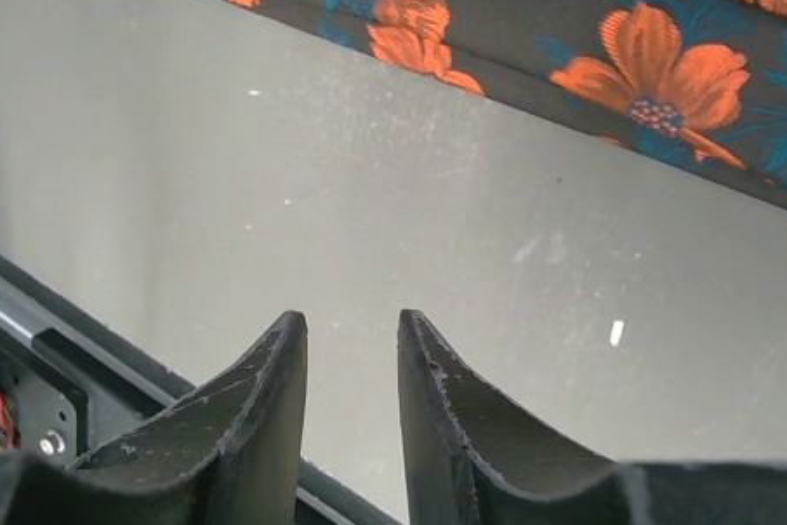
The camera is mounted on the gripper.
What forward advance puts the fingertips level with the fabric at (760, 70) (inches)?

Around 1.6 inches

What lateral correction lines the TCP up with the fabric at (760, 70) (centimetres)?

Right 8.9 centimetres

